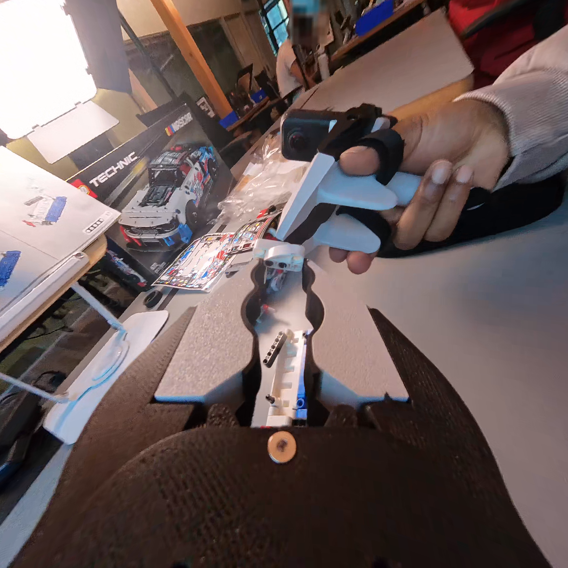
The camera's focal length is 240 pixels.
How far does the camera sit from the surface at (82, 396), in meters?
0.398 meters
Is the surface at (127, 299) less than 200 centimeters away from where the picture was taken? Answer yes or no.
No
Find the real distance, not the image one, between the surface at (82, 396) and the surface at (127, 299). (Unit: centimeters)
247.2 centimeters
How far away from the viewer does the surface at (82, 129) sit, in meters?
0.535 meters
